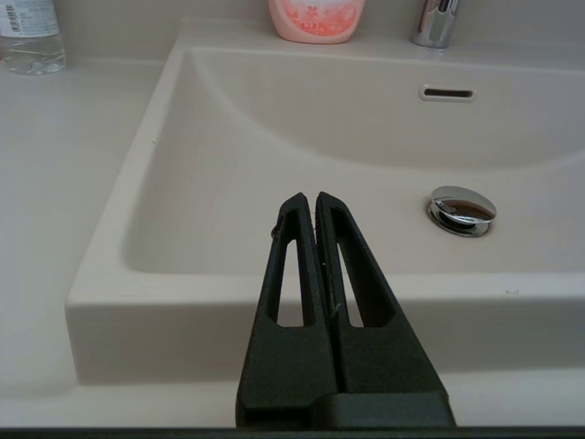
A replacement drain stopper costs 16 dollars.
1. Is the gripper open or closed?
Closed
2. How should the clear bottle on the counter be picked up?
Grip it gently around the sides and keep it upright so it doesn't get squashed or spill.
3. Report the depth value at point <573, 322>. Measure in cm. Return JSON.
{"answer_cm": 16.9}
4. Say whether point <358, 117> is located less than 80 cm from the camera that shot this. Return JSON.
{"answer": true}
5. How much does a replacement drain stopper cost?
16 dollars
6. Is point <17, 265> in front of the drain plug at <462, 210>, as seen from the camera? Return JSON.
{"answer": true}
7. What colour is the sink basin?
White
